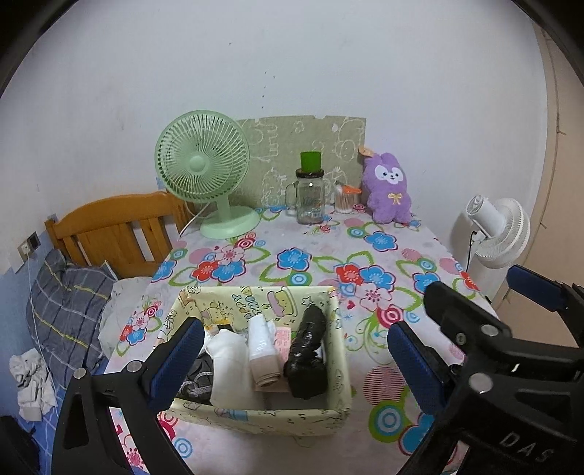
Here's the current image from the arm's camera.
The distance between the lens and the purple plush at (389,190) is 56 cm.
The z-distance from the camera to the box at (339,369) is 18 cm.
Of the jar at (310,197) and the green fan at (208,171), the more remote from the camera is the jar.
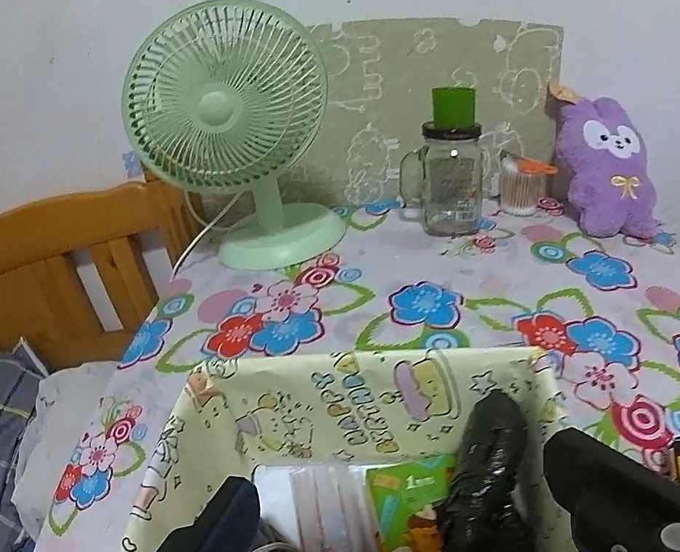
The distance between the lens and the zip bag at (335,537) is 21 cm.
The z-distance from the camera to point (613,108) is 54 cm.
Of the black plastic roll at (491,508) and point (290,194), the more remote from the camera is point (290,194).
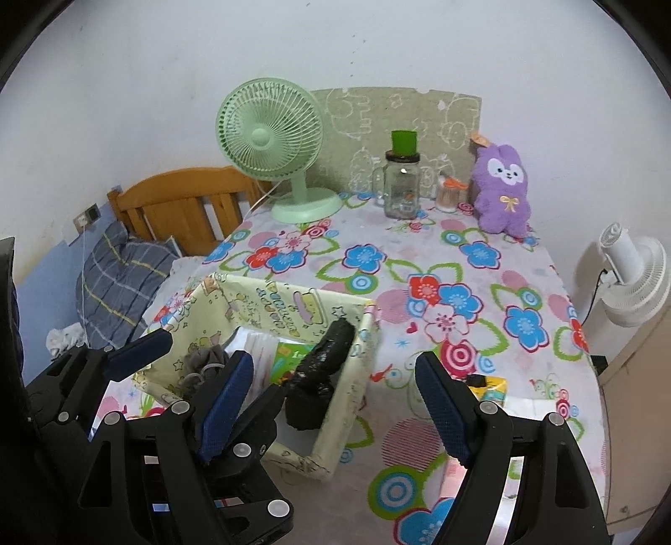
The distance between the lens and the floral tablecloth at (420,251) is 44 cm.
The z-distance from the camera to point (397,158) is 44 cm.
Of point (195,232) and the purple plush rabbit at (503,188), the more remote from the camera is point (195,232).
